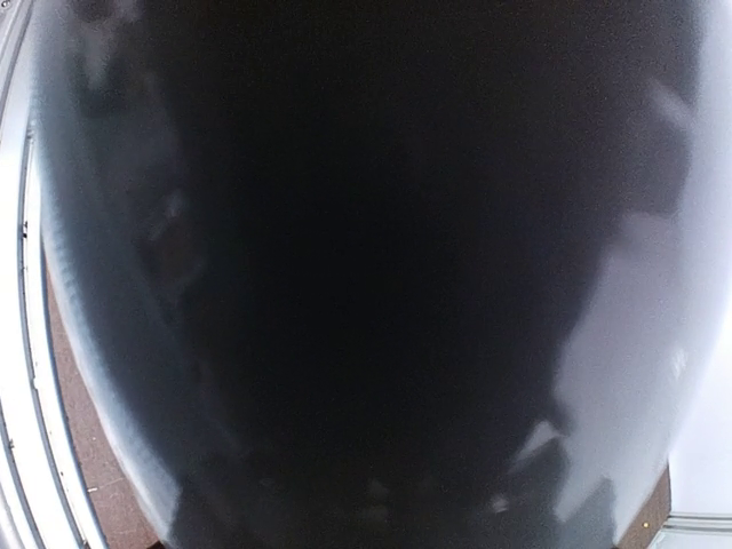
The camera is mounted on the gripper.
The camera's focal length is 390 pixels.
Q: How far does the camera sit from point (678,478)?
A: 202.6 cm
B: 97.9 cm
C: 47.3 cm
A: C
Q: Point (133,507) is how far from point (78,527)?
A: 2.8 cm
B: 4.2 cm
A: B
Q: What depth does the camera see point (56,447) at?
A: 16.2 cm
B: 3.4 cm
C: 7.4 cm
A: A
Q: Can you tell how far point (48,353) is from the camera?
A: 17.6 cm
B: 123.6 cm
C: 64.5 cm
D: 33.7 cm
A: A
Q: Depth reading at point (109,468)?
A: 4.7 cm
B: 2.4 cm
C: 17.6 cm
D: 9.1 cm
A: C
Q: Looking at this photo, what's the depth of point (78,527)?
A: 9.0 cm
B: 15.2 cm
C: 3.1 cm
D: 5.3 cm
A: B
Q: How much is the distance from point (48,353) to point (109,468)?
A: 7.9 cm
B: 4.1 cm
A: A
